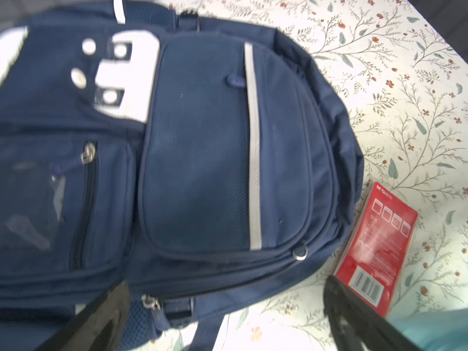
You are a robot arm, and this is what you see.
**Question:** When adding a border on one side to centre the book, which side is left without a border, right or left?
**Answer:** Left

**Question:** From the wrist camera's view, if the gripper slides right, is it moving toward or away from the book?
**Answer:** Toward

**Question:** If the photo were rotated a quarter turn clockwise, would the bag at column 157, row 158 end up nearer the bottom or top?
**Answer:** Top

